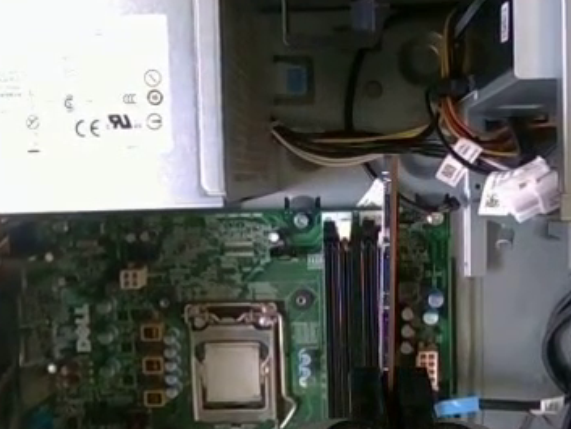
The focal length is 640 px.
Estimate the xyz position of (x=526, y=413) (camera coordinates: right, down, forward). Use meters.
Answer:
(0.138, 0.114, 0.354)

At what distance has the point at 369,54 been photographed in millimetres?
347

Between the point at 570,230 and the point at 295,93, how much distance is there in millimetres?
160

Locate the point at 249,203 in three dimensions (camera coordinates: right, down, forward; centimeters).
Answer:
(-1.9, -0.6, 35.5)

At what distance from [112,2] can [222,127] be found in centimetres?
5.2

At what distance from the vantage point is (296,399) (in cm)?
35.4

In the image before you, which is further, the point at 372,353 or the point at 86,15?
the point at 372,353

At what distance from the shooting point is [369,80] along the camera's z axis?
0.348 metres

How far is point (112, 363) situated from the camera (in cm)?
36.3

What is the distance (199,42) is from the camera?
8.01 inches

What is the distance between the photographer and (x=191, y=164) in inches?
8.10

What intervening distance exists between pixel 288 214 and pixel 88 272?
115mm

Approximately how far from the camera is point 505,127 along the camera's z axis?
1.046 feet

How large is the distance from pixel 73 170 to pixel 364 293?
179 mm

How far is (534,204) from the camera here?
217 mm

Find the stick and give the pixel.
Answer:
(390, 243)

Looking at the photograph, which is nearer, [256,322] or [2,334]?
[2,334]

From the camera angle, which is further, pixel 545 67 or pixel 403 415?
pixel 545 67
